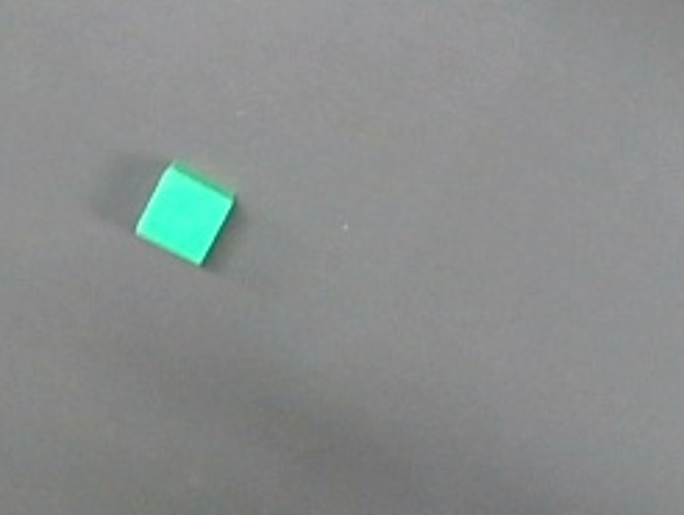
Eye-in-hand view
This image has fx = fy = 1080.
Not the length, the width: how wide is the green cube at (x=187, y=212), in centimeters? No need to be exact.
4 cm
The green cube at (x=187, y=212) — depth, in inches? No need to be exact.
22 in
